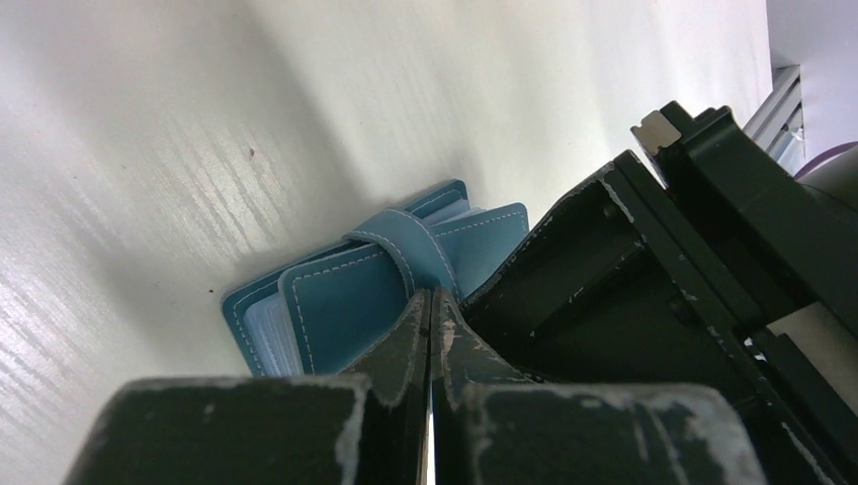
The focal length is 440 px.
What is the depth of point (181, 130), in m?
0.113
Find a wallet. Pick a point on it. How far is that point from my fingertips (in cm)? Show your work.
Where the fingertips would meet: pixel (430, 298), depth ≈ 14.9 cm
Wallet: pixel (311, 313), depth ≈ 11.8 cm
Ahead = object depth − fingertip depth = 11.8 − 14.9 = -3.1 cm
Right of the fingertips ≈ -3.2 cm
Down from the fingertips ≈ 0.0 cm
Total distance = √(ahead² + right² + down²) = √((-3.1)² + (-3.2)² + 0.0²) = 4.5 cm
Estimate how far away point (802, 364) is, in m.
0.076
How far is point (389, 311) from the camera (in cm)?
13.6
